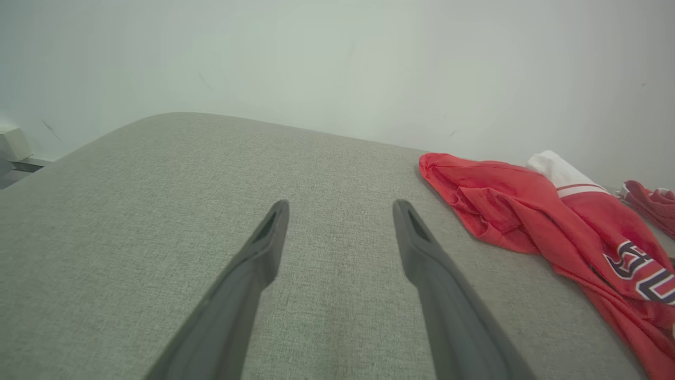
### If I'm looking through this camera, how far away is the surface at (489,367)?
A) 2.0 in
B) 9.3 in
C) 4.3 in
A

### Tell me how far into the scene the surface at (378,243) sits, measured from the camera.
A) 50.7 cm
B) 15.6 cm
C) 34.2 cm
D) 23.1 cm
D

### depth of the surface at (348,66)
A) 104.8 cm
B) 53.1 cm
B

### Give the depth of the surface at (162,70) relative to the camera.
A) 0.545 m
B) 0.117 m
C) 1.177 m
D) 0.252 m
A

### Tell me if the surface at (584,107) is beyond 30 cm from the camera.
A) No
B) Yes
B

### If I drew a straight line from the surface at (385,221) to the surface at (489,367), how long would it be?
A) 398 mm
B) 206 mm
B

